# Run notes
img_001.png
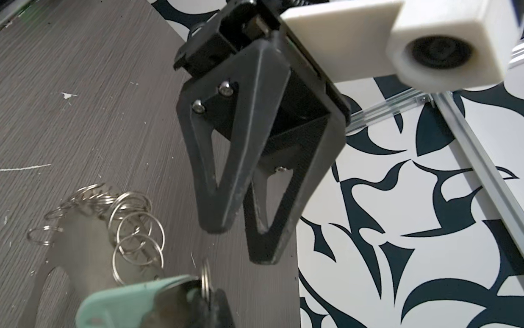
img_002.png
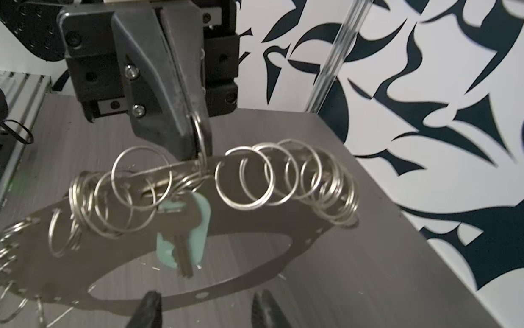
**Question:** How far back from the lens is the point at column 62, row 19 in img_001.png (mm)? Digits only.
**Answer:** 363

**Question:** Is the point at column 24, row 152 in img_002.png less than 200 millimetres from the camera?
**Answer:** no

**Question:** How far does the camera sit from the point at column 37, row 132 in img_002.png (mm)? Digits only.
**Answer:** 446

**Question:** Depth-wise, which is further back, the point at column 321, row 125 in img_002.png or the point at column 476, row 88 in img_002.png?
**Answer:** point at column 321, row 125 in img_002.png

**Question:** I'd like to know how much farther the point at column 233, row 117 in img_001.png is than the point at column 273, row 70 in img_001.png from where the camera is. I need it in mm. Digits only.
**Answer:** 21

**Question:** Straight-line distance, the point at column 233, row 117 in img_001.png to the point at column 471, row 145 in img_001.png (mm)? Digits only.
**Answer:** 675

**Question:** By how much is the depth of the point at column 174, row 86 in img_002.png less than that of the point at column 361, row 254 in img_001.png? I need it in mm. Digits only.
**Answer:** 594

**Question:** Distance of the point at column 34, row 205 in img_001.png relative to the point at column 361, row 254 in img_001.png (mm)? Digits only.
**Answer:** 647

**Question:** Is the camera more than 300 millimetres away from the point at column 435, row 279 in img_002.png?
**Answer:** yes

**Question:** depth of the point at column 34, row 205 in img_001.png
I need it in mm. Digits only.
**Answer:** 272

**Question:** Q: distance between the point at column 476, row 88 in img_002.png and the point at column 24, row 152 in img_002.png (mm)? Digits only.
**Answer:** 788

